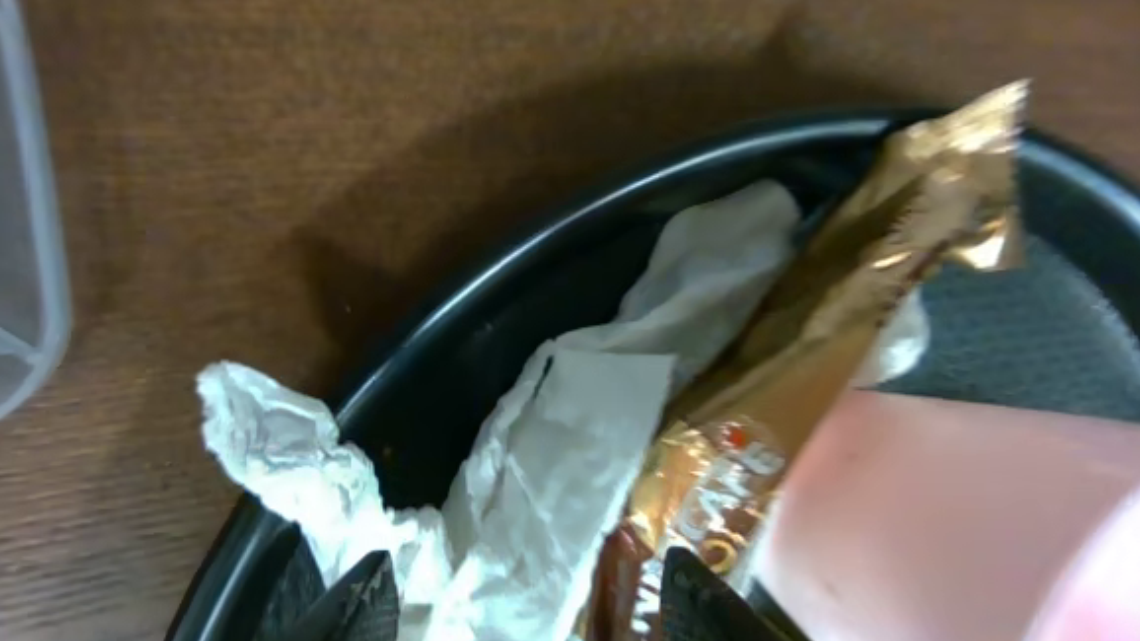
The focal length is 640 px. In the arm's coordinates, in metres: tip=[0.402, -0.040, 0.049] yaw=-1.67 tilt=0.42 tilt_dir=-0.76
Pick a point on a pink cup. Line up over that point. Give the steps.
Pink cup: pixel (965, 533)
Spot straight below the gripper: (484, 505)
Error right in the image ≈ 0.068 m
Error up in the image ≈ 0.007 m (as if seen from straight overhead; perspective puts the point's pixel below the landing spot)
Image right, in the arm's axes = (cos(yaw), sin(yaw)) = (cos(-1.67), sin(-1.67)) = (-0.099, -0.995)
Image up, in the arm's axes = (-sin(yaw), cos(yaw)) = (0.995, -0.099)
Move = error right × image right + error up × image up = 0.068 × (-0.099, -0.995) + 0.007 × (0.995, -0.099) = (0.000, -0.068) m
Target = tip + move = (0.402, -0.040) + (0.000, -0.068) = (0.402, -0.108) m
Length of the move = √(0.000² + (-0.068)²) = 0.068 m
Lined up already (within 0.02 m)? 0.068 ≥ 0.02, so no
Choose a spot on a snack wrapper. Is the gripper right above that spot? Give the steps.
Snack wrapper: pixel (827, 277)
Spot straight below the gripper: (484, 505)
Error right in the image ≈ 0.073 m
Error up in the image ≈ 0.046 m
Image right, in the arm's axes = (cos(yaw), sin(yaw)) = (cos(-1.67), sin(-1.67)) = (-0.099, -0.995)
Image up, in the arm's axes = (-sin(yaw), cos(yaw)) = (0.995, -0.099)
Move = error right × image right + error up × image up = 0.073 × (-0.099, -0.995) + 0.046 × (0.995, -0.099) = (0.039, -0.077) m
Target = tip + move = (0.402, -0.040) + (0.039, -0.077) = (0.441, -0.117) m
Length of the move = √(0.039² + (-0.077)²) = 0.086 m
Lined up (within 0.02 m)? 0.086 ≥ 0.02, so no
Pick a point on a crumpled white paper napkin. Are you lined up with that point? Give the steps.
Crumpled white paper napkin: pixel (553, 436)
Spot straight below the gripper: (484, 505)
Error right in the image ≈ 0.014 m
Error up in the image ≈ 0.013 m
Image right, in the arm's axes = (cos(yaw), sin(yaw)) = (cos(-1.67), sin(-1.67)) = (-0.099, -0.995)
Image up, in the arm's axes = (-sin(yaw), cos(yaw)) = (0.995, -0.099)
Move = error right × image right + error up × image up = 0.014 × (-0.099, -0.995) + 0.013 × (0.995, -0.099) = (0.012, -0.015) m
Target = tip + move = (0.402, -0.040) + (0.012, -0.015) = (0.414, -0.055) m
Length of the move = √(0.012² + (-0.015)²) = 0.019 m
Lined up (within 0.02 m)? 0.019 < 0.02, so yes
